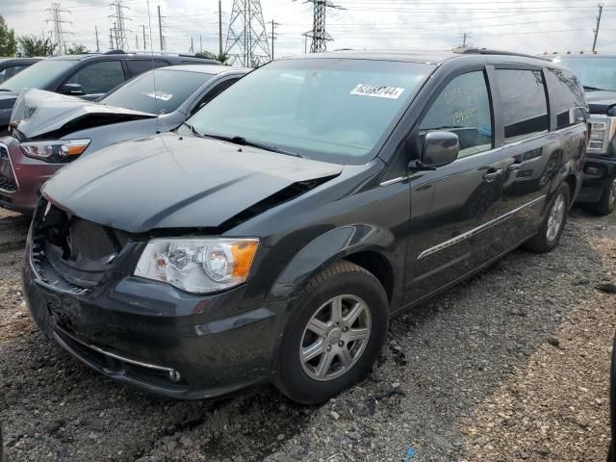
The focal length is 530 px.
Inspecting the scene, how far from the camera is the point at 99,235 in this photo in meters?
2.37

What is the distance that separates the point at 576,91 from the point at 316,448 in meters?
4.40

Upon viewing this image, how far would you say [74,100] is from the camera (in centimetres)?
545

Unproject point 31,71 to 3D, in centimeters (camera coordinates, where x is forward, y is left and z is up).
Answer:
(773, 405, 233)

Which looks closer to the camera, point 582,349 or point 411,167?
point 411,167

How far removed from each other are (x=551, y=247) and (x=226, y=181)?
380 centimetres

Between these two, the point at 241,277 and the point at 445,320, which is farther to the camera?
the point at 445,320

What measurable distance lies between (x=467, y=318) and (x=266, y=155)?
189cm

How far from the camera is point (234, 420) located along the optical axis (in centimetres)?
256

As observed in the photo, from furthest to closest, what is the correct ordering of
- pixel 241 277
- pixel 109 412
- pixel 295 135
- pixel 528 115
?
pixel 528 115
pixel 295 135
pixel 109 412
pixel 241 277

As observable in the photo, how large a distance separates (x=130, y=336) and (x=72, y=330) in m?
0.39

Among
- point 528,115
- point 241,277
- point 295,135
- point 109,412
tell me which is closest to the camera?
point 241,277

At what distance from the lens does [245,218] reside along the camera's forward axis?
2.22 m

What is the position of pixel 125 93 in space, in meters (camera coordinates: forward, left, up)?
(5.99, 2.07, 1.56)

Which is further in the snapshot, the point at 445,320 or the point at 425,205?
the point at 445,320

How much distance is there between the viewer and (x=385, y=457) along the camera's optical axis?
2.38 m

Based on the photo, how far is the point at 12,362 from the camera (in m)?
2.90

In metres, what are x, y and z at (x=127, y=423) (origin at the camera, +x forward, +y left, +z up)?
(2.50, 0.85, -0.91)

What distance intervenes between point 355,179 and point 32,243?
1710 millimetres

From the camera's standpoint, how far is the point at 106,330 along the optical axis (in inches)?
87.0

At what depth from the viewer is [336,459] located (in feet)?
7.69

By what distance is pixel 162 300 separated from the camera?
2.10 meters

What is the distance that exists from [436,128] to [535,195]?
5.40ft
